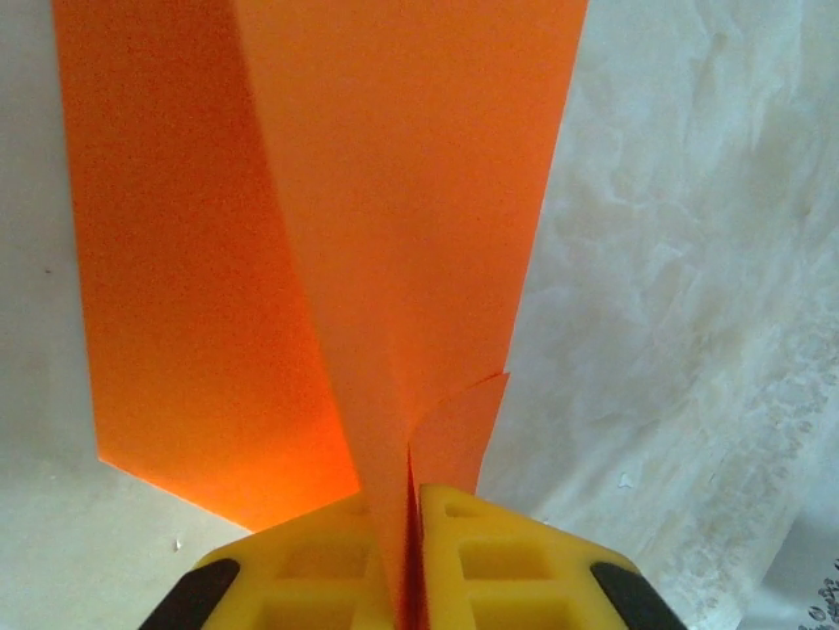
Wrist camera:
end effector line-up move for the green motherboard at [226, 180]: Not found.
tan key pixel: Tan key not visible.
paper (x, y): [393, 236]
